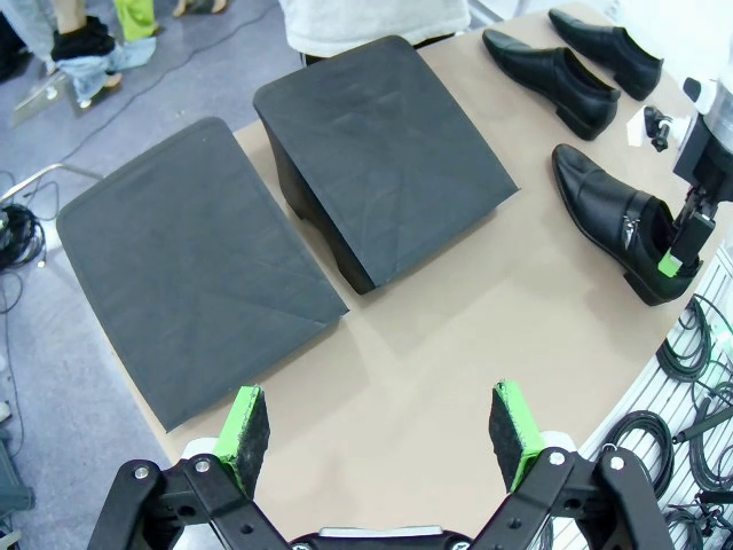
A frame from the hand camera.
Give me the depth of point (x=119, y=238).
roughly 342 millimetres
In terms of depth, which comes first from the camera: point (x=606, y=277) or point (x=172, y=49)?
point (x=606, y=277)
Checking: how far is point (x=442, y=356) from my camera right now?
roughly 445 millimetres
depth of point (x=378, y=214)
roughly 418 millimetres
